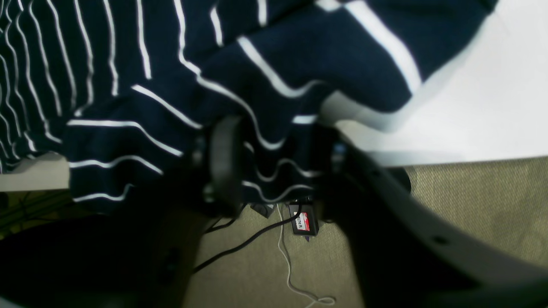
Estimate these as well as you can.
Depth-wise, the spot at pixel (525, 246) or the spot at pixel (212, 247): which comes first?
the spot at pixel (525, 246)
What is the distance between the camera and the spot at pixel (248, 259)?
about 1141 mm
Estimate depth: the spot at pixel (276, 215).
about 1010 mm
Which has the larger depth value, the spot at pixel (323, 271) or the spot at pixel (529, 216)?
the spot at pixel (323, 271)
